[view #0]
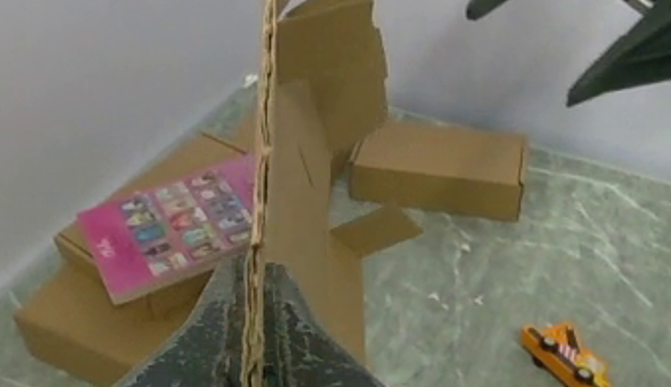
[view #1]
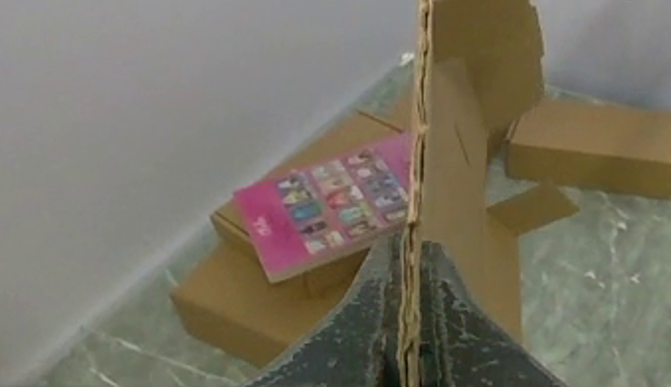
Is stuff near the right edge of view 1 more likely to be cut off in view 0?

no

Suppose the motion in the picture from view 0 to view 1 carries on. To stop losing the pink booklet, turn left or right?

right

